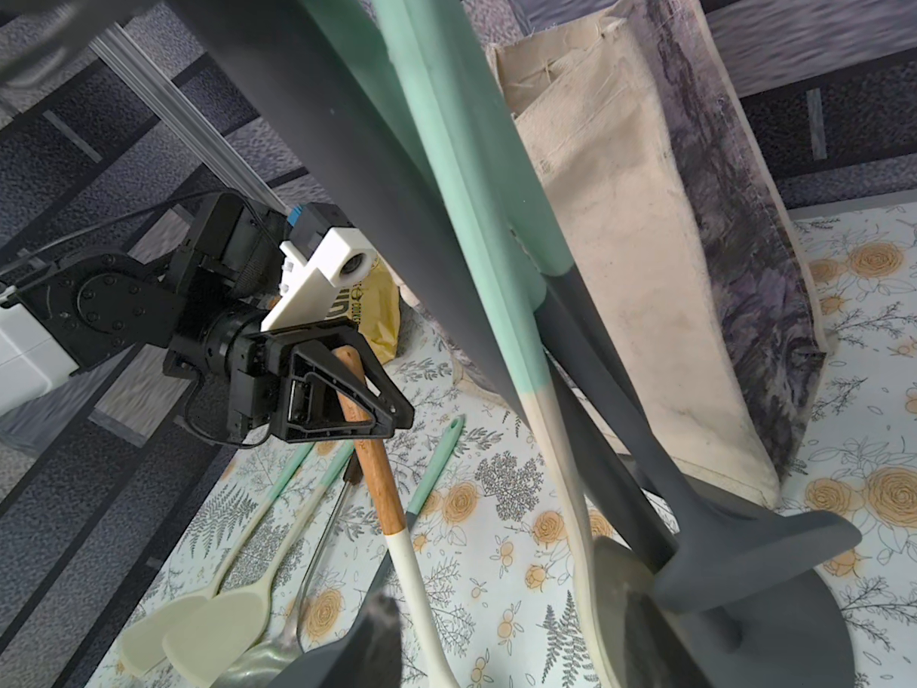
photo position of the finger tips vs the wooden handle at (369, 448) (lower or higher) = lower
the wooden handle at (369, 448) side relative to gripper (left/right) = left
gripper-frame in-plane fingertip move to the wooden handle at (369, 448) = left 3.7 inches and down 5.2 inches
